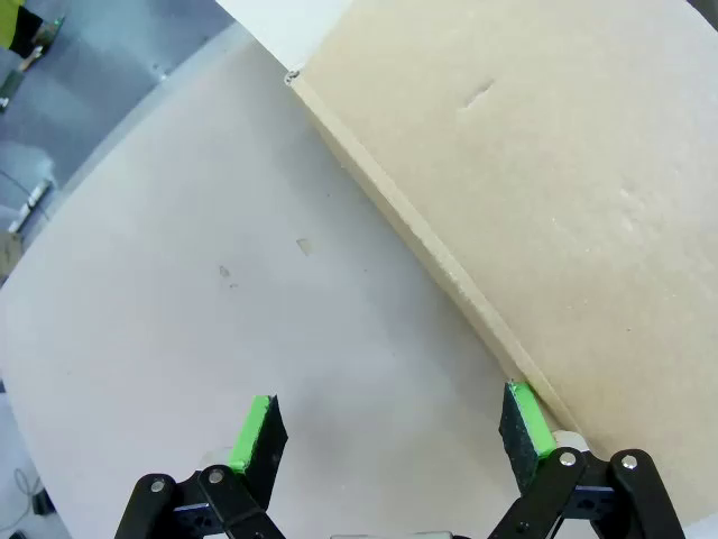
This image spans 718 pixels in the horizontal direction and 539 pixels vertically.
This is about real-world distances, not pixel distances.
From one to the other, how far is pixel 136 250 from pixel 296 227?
0.443 ft

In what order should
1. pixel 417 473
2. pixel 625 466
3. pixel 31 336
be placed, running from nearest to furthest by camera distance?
pixel 625 466 < pixel 417 473 < pixel 31 336

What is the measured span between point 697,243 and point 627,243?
0.023 metres

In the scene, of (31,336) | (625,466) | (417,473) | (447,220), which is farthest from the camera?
(31,336)

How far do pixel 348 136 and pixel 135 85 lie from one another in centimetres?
151.4

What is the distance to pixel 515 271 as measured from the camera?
12.4 centimetres

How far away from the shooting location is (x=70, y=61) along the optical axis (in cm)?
107.0

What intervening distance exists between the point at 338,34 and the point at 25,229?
5.790ft

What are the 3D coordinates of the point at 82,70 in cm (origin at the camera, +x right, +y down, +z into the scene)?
(-107.9, -83.1, 110.5)

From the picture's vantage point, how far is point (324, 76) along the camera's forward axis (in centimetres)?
14.6

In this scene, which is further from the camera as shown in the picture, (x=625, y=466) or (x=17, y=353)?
(x=17, y=353)

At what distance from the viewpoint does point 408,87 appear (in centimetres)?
12.9

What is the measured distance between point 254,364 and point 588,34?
0.811 feet

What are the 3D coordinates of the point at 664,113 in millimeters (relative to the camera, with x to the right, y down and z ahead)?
(88, -52, 89)

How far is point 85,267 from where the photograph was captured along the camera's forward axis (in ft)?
0.942

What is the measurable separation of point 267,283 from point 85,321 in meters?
0.175

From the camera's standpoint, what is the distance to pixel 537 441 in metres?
0.100

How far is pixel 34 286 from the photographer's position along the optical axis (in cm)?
30.0

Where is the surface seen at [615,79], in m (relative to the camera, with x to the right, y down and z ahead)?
(0.075, -0.063, 0.095)

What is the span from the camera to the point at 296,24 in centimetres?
16.3

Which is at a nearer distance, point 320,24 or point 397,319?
point 320,24

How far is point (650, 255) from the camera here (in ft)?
0.330

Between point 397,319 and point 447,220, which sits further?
point 397,319
